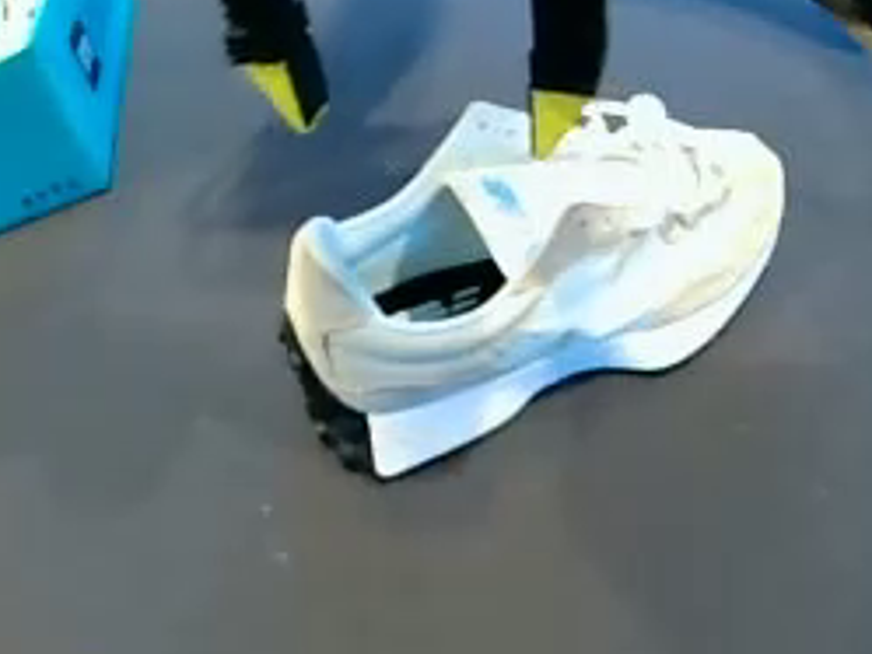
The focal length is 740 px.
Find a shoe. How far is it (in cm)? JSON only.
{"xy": [520, 313], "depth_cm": 29.5}
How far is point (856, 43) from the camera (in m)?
0.487
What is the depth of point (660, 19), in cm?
53.2
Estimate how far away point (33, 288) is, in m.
0.483
